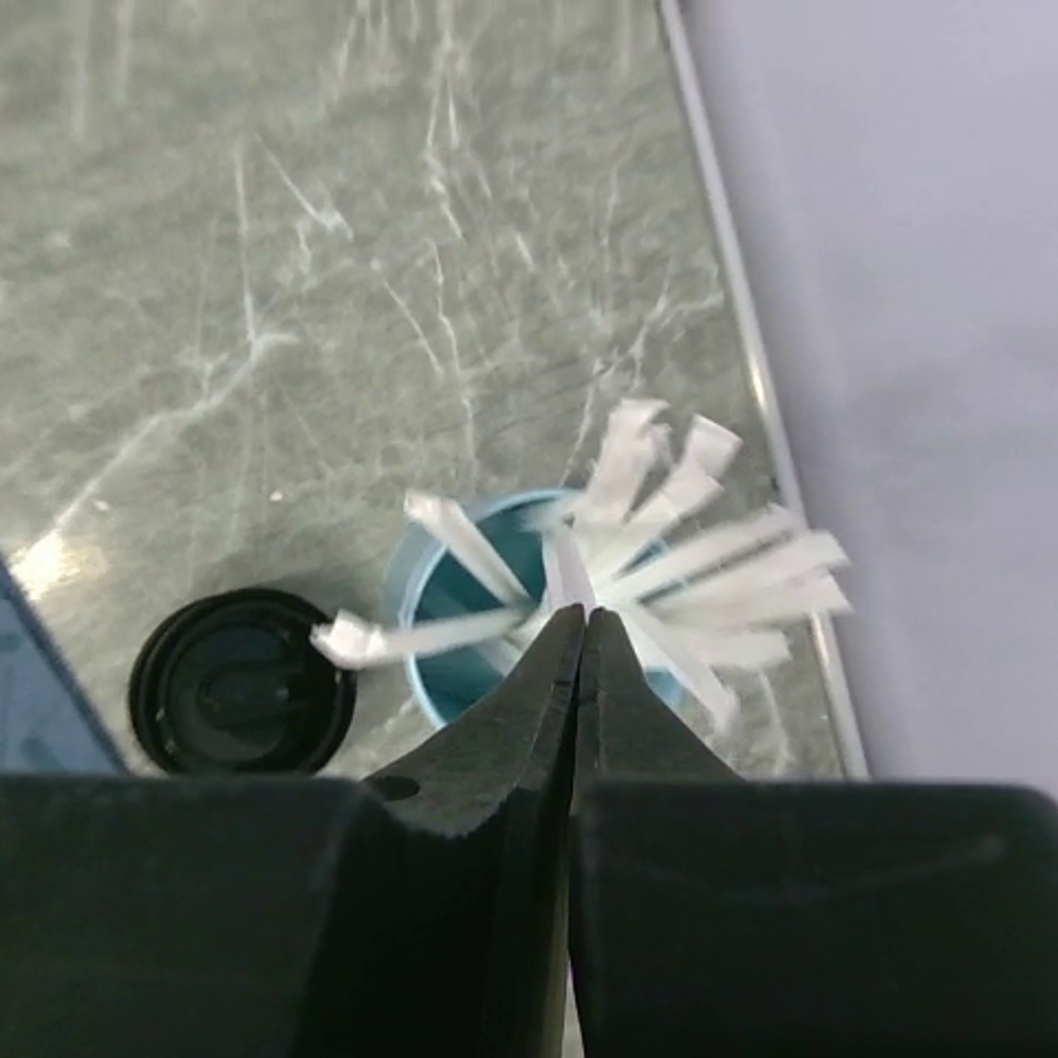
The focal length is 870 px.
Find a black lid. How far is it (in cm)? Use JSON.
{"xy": [234, 693], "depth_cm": 37.4}
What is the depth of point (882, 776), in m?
0.549
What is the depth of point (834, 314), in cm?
48.3
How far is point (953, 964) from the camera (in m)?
0.029
